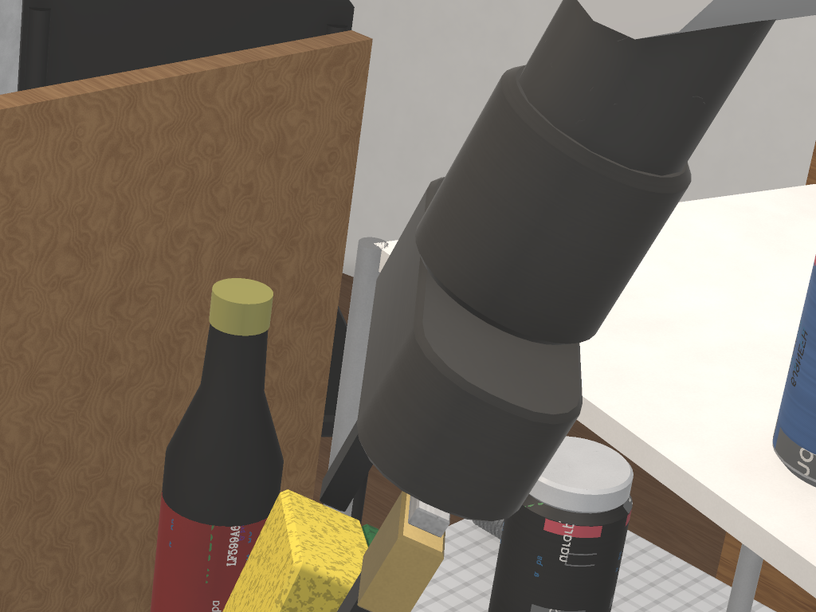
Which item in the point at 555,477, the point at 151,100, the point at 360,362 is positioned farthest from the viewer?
the point at 151,100

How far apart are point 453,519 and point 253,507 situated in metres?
2.16

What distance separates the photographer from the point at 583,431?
3.49 metres

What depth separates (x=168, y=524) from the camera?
1.03 metres

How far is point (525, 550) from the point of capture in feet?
3.70

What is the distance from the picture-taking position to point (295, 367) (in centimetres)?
144.5

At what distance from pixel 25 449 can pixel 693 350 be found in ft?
1.95

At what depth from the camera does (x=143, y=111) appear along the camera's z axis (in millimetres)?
1240

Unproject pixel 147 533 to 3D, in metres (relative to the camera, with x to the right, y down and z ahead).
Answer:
(-0.178, 0.155, 1.393)

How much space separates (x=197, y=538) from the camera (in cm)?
102.1

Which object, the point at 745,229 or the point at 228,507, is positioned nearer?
the point at 745,229

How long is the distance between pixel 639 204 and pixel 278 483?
525 mm

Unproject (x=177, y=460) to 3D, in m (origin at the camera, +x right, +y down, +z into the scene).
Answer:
(-0.115, 0.077, 1.017)

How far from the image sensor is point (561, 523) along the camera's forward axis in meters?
1.11

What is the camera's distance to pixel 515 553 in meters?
1.14

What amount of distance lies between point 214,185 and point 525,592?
0.35 meters

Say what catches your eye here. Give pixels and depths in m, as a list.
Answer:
- jar (566, 535): 1.114 m

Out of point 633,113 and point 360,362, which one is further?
point 360,362
